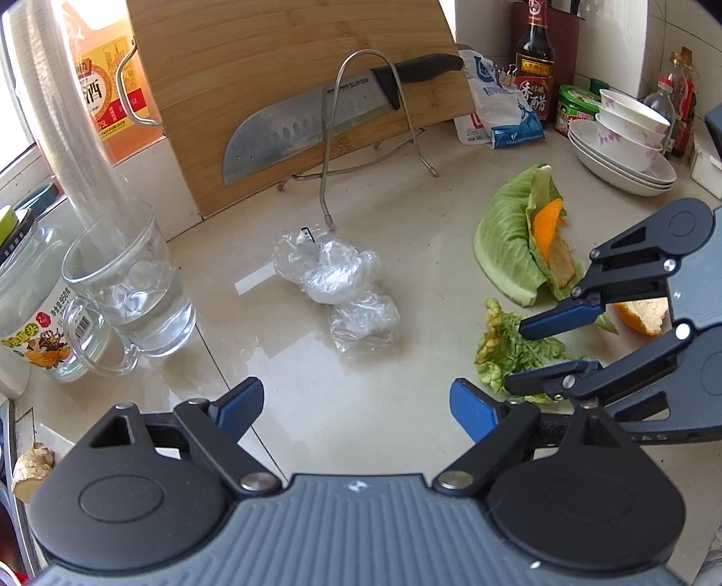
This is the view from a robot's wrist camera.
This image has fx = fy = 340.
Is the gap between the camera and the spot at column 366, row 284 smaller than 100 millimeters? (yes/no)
no

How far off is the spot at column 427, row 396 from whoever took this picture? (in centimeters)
That's 19.6 centimeters.

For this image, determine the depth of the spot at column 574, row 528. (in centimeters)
About 3.9 centimeters.

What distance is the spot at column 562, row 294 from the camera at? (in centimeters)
I'd estimate 22.2 centimeters.

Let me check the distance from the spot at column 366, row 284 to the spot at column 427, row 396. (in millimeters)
About 79 millimeters apart.

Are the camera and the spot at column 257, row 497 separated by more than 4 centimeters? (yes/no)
yes

